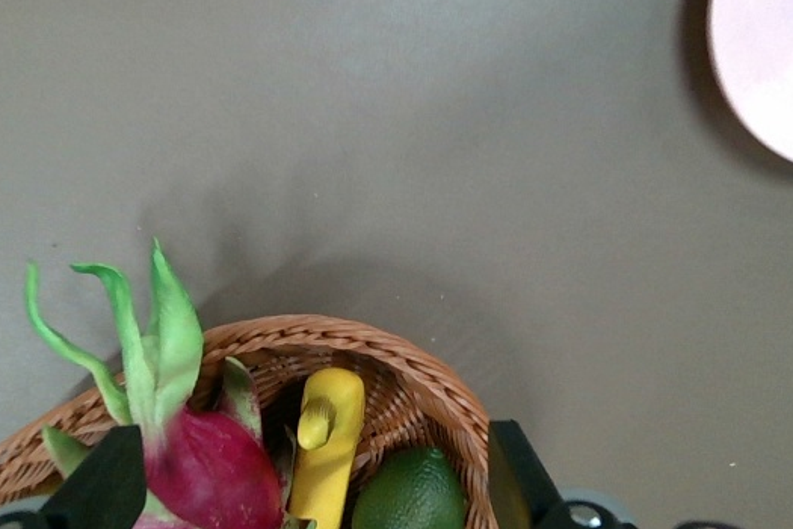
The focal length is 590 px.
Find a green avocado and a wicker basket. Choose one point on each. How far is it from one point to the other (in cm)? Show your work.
Green avocado: at (408, 514), depth ~ 32.6 cm
Wicker basket: at (320, 336), depth ~ 31.5 cm
Offset across the image ~ 11.3 cm
Depth offset = 32.6 - 31.5 = 1.1 cm
Total distance = sqrt(offset across the image**2 + depth offset**2) = sqrt(11.3**2 + 1.1**2) = 11.4 cm
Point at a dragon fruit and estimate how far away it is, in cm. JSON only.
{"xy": [209, 475], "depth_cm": 27.9}
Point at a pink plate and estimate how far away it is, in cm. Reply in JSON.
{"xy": [792, 20], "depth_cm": 36.4}
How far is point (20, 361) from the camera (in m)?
0.37
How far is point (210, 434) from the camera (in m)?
0.29
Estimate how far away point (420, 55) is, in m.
0.36
